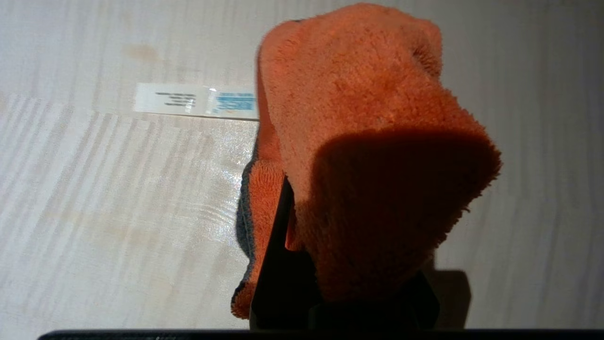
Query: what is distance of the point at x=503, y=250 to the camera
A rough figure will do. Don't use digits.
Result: one hundred eighty-four millimetres
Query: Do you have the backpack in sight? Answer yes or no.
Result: no
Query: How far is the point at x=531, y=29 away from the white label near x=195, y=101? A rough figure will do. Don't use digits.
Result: two hundred twenty-nine millimetres
